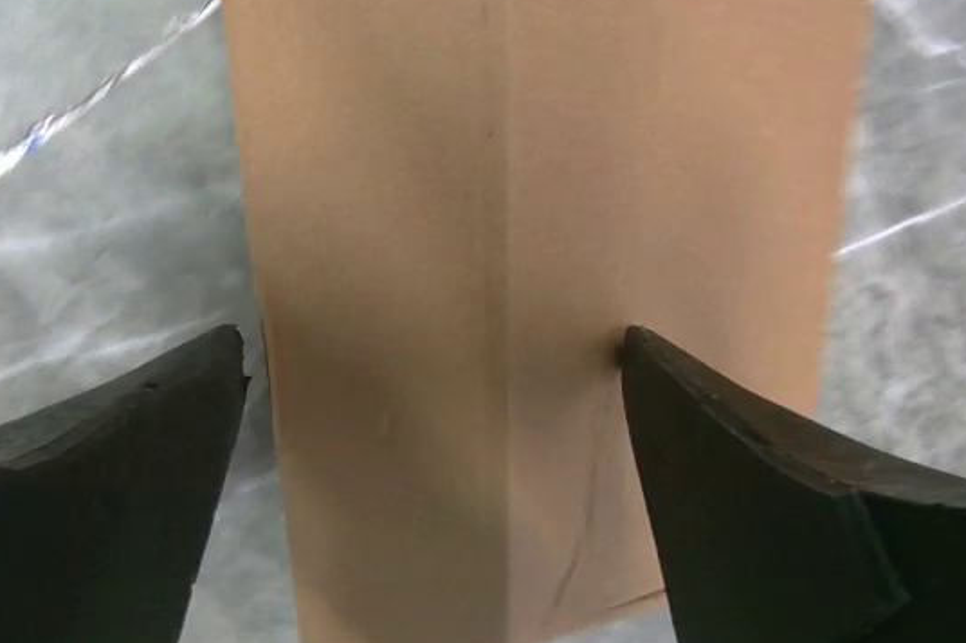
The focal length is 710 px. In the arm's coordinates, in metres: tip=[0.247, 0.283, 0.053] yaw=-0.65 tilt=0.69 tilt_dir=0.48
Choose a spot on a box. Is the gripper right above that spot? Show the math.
Box: at (546, 63)
Where the gripper would land: (429, 345)
Offset right in the image ≈ 0.018 m
Offset up in the image ≈ 0.057 m
Image right, in the arm's axes = (cos(yaw), sin(yaw)) = (cos(-0.65), sin(-0.65)) = (0.796, -0.605)
Image up, in the arm's axes = (-sin(yaw), cos(yaw)) = (0.605, 0.796)
Move = offset right × image right + offset up × image up = 0.018 × (0.796, -0.605) + 0.057 × (0.605, 0.796) = (0.049, 0.034) m
Goal = tip + move = (0.247, 0.283) + (0.049, 0.034) = (0.296, 0.317) m
Length of the move = √(0.049² + 0.034²) = 0.060 m
Lined up (within 0.02 m)? 0.060 ≥ 0.02, so no
